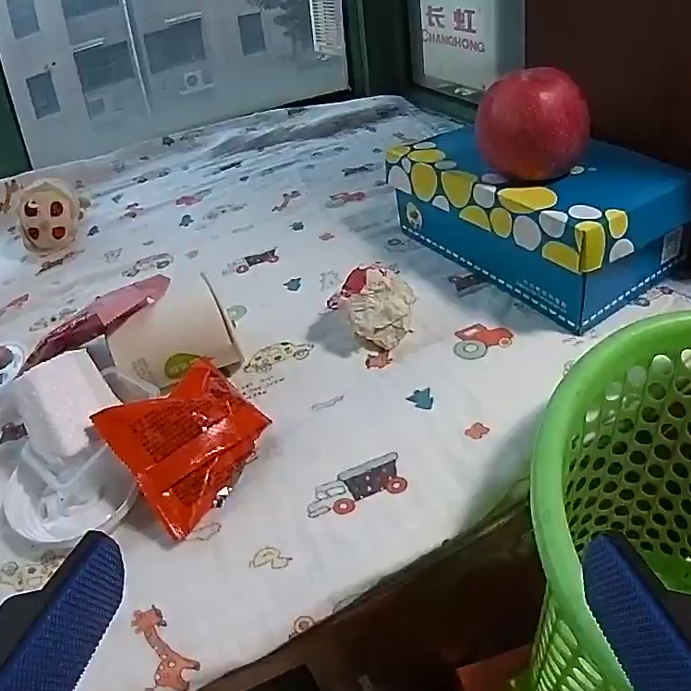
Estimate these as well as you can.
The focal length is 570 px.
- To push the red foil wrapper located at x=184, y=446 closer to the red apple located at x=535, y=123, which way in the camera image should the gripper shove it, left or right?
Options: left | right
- right
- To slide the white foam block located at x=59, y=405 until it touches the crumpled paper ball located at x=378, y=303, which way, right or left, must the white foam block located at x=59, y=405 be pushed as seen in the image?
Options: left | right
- right
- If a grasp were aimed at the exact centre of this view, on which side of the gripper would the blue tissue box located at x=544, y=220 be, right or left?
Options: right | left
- right
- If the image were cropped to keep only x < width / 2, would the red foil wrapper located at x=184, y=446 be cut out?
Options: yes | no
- no
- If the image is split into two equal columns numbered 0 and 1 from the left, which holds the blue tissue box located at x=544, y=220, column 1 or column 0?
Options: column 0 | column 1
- column 1
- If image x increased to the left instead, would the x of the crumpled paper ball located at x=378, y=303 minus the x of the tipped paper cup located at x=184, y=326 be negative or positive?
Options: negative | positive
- negative
